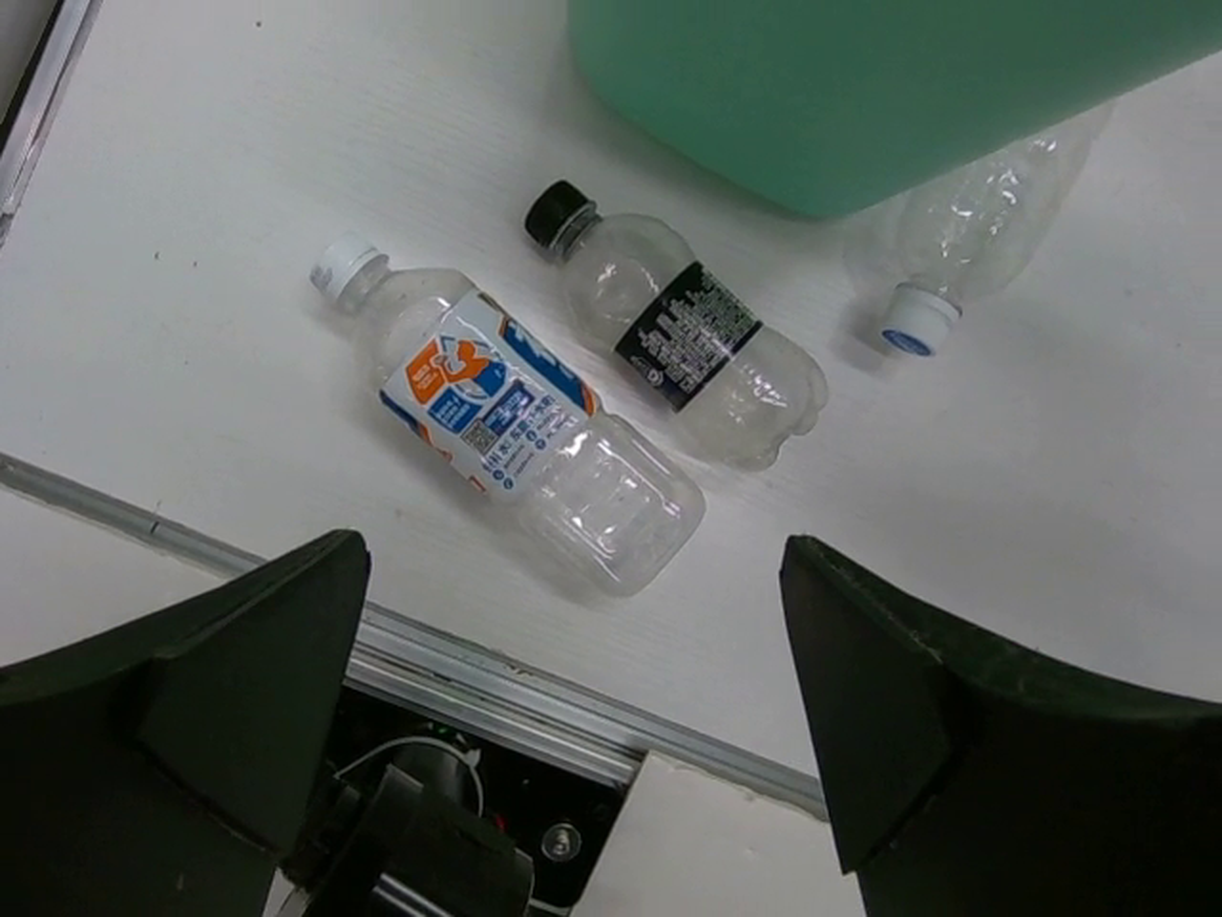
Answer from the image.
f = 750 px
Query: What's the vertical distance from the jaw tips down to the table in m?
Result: 0.221
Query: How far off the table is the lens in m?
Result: 0.369
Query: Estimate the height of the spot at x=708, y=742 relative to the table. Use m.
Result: 0.000
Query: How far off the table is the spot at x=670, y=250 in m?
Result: 0.049
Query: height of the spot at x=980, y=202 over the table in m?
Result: 0.035
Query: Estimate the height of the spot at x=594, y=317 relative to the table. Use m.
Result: 0.038
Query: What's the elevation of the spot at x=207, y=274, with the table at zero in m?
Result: 0.000
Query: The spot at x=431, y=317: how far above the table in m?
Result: 0.060
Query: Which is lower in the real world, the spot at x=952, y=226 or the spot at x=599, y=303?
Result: spot at x=952, y=226
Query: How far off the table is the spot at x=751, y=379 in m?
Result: 0.060
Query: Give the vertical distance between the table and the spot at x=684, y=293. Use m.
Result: 0.056
